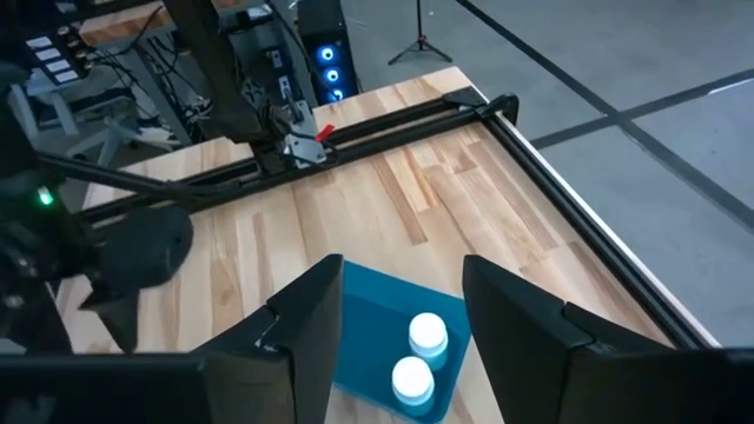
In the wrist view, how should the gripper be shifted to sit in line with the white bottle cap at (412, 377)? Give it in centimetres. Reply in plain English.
The move is 2.4 cm right and 21.1 cm down.
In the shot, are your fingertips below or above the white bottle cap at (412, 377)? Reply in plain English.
In the shot, the fingertips are above the white bottle cap at (412, 377).
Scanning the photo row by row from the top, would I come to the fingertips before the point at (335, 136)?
No.
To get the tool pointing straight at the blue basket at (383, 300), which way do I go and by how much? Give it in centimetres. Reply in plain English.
The move is 0.1 cm left and 21.7 cm down.
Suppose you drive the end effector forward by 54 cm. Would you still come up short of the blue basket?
no
